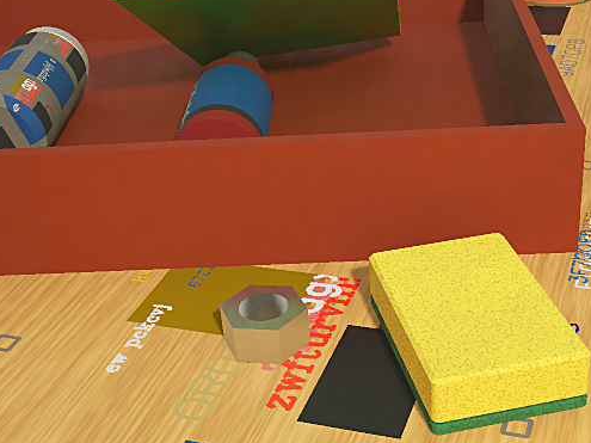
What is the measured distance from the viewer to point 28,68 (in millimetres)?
712

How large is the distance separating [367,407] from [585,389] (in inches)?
3.84

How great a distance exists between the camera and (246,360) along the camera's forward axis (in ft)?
1.66

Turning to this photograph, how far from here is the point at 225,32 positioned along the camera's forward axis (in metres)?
0.75

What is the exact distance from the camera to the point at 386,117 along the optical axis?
0.74 metres

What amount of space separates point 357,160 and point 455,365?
148 mm

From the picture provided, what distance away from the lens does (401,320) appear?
0.48m

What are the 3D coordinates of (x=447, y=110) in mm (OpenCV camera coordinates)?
(110, -80, 748)

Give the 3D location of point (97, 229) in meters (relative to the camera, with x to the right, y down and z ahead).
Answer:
(-0.110, 0.005, 0.579)

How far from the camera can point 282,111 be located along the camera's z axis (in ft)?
2.52

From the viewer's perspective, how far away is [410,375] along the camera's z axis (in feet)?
1.57

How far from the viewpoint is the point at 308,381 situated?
1.607 ft

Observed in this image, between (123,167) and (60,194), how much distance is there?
0.04 metres

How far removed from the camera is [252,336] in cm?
49.7

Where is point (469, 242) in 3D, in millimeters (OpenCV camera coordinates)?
(90, 11, 530)
